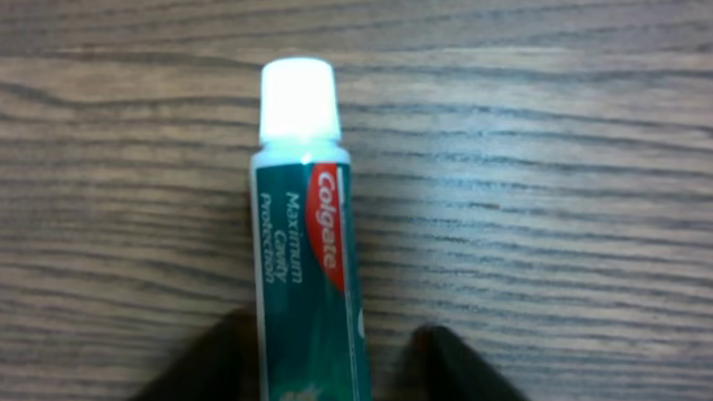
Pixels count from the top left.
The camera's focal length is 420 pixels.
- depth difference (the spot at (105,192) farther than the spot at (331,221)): 0.8 inches.
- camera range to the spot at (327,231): 3.2 inches.
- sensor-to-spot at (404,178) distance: 4.1 inches.
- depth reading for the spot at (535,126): 4.1 inches.
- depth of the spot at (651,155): 4.0 inches.
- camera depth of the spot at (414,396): 3.9 inches.
